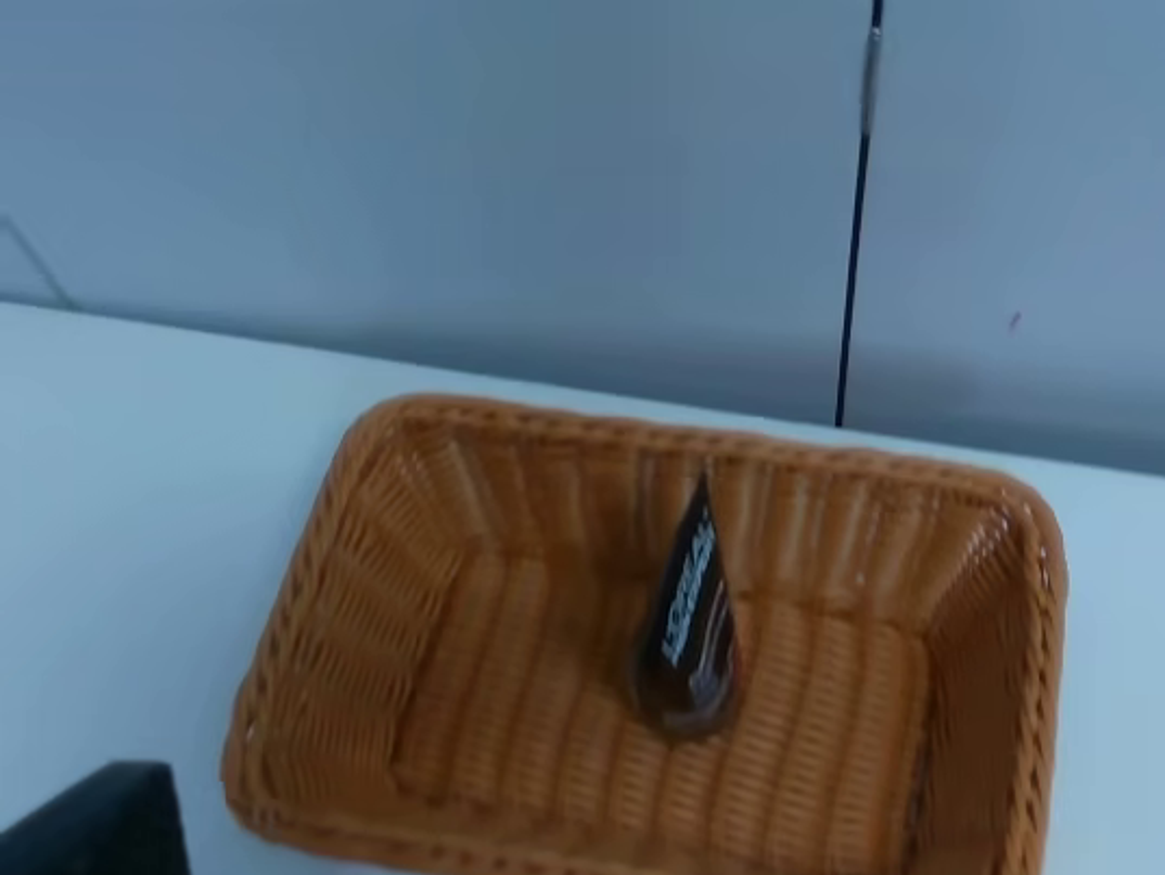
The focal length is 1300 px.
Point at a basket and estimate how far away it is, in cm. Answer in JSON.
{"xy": [437, 721], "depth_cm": 55.9}
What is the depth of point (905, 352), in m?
0.613
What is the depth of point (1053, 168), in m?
0.490
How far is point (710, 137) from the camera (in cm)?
50.4
